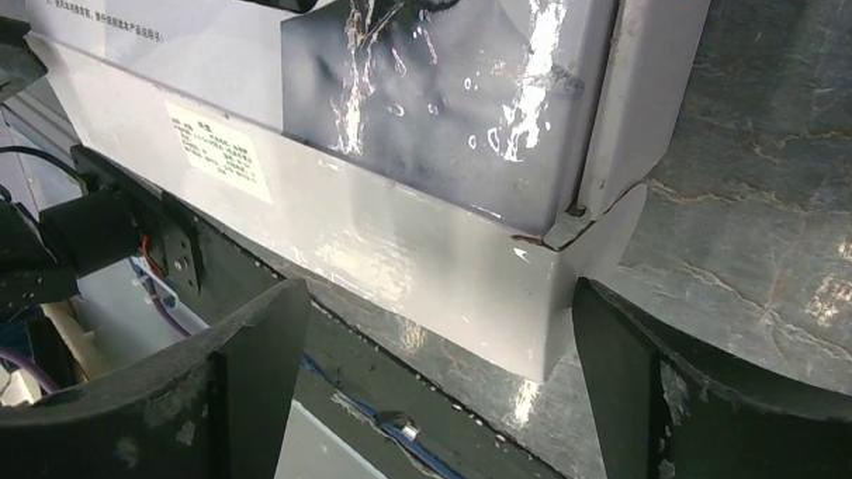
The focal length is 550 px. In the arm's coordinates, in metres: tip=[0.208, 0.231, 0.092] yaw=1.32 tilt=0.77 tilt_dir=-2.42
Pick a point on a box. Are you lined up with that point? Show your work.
Box: pixel (414, 79)
Spot straight below the gripper: (452, 281)
Offset right in the picture ≈ -0.011 m
Offset up in the picture ≈ 0.054 m
Picture right, in the arm's axes = (cos(yaw), sin(yaw)) = (cos(1.32), sin(1.32)) = (0.248, 0.969)
Picture up, in the arm's axes = (-sin(yaw), cos(yaw)) = (-0.969, 0.248)
Move = offset right × picture right + offset up × picture up = -0.011 × (0.248, 0.969) + 0.054 × (-0.969, 0.248) = (-0.055, 0.003) m
Target = tip + move = (0.208, 0.231) + (-0.055, 0.003) = (0.153, 0.234) m
Distance to move = √((-0.055)² + 0.003²) = 0.055 m
Lined up (within 0.02 m)? 0.055 ≥ 0.02, so no
